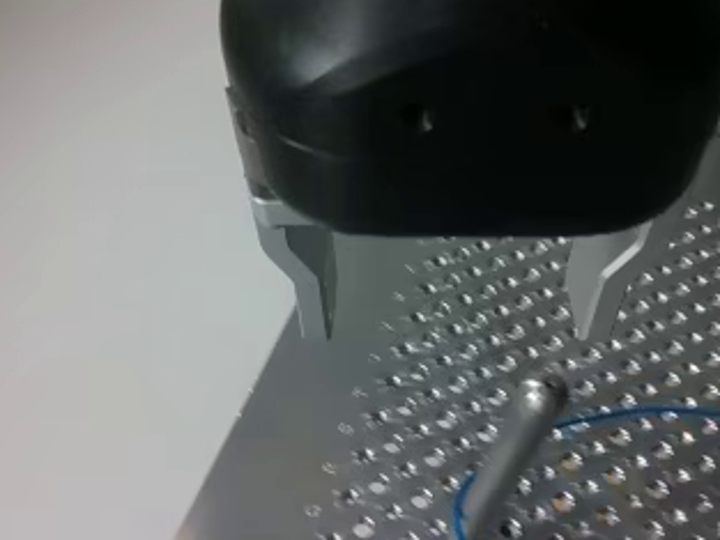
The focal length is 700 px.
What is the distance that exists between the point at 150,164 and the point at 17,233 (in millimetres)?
81

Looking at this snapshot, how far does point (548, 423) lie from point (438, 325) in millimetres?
192

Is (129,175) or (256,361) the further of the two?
(129,175)

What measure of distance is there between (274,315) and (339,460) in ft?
0.277

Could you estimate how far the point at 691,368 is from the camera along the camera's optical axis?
351 mm

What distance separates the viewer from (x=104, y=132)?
0.435 m

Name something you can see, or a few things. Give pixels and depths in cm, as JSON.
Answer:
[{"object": "slim upright metal post", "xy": [511, 446], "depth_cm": 17.8}]

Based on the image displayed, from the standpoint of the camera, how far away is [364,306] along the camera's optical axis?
0.364 meters

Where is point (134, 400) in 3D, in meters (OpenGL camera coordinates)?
(-0.104, -0.061, -0.329)

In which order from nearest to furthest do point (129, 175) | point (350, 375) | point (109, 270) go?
1. point (350, 375)
2. point (109, 270)
3. point (129, 175)

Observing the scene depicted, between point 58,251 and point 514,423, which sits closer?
point 514,423

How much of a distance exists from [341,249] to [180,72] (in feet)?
0.594

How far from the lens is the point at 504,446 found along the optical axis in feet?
0.592

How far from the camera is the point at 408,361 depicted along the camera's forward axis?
0.345 m

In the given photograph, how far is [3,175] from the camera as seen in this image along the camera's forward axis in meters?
0.411

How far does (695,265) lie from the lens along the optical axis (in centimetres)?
38.8

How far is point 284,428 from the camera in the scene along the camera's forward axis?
1.058 feet

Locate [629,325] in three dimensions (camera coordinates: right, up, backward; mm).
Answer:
(143, -29, -362)
